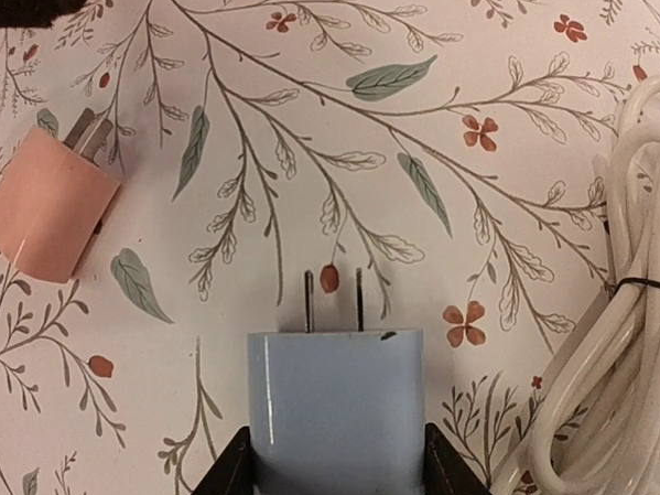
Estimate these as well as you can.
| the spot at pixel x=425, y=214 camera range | 11.0cm |
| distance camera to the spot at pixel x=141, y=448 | 10.2cm |
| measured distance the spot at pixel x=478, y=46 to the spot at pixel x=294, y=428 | 14.0cm |
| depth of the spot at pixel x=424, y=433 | 8.3cm |
